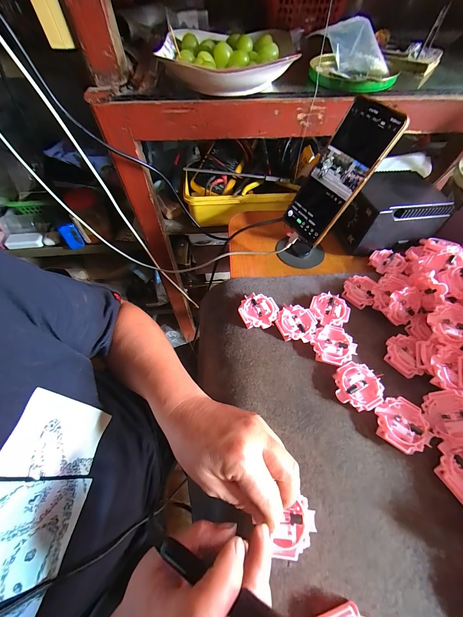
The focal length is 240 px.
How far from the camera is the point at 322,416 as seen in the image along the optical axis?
27.5 cm

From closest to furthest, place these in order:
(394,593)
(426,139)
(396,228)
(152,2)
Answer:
1. (394,593)
2. (396,228)
3. (152,2)
4. (426,139)

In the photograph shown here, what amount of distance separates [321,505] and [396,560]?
7.0 cm

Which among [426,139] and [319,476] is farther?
[426,139]

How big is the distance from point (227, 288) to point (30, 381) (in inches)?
10.15

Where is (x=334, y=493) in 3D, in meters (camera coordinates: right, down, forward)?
(0.102, 0.184, 0.238)

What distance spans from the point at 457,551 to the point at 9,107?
109.6 centimetres

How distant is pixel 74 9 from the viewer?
0.275 metres

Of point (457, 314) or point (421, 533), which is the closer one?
point (421, 533)

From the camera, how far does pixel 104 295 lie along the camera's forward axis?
12.90 inches

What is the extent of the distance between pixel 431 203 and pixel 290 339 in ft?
0.995

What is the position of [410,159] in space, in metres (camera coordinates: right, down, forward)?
(0.328, -0.273, 0.441)

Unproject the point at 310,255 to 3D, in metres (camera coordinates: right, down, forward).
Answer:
(0.137, -0.092, 0.420)

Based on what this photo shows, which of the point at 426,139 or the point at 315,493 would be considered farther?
the point at 426,139

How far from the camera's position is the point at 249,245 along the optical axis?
1.446 ft

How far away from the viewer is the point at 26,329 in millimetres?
204

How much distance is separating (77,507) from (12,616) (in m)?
0.074

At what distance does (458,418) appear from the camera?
0.251 metres

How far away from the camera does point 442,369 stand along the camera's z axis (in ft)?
0.882

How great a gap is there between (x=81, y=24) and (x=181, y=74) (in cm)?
12.2

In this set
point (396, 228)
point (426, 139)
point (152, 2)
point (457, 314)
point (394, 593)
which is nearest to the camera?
point (394, 593)

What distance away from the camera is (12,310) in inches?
7.88

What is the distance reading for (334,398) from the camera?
0.284 meters
